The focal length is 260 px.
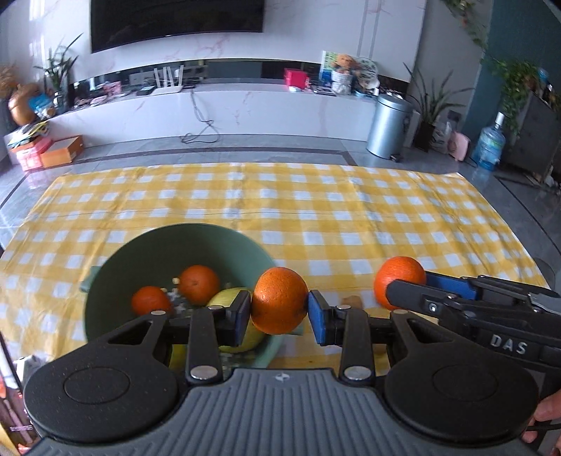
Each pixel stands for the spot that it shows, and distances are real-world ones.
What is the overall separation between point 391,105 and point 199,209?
143.3cm

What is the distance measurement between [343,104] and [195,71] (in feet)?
3.400

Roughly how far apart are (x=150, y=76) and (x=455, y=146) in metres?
2.454

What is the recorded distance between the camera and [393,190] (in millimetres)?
525

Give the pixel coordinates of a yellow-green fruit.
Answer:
(228, 298)

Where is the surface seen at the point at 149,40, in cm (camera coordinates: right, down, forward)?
(-88.7, -130.3, 122.8)

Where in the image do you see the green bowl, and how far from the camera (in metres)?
(116, 266), 0.236 metres

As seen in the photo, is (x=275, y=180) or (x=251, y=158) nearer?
(x=275, y=180)

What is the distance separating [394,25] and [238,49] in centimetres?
115.5

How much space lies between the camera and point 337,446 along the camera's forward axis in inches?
1.41

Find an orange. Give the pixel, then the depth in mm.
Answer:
(279, 300), 146 mm

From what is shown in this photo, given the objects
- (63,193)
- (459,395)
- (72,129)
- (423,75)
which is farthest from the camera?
(423,75)

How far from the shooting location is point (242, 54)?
1.439 metres

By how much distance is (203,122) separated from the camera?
1.506 m

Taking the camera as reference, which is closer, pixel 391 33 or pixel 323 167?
pixel 323 167

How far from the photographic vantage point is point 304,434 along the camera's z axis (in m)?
0.039

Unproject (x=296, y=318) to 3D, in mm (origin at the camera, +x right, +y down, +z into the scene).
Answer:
(9, 50, 149)

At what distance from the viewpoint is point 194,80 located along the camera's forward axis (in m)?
1.499

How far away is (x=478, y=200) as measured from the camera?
1.825 ft

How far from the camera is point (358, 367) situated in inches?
2.38

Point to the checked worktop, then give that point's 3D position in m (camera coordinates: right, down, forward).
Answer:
[350, 218], at (0.118, -0.028, 0.440)
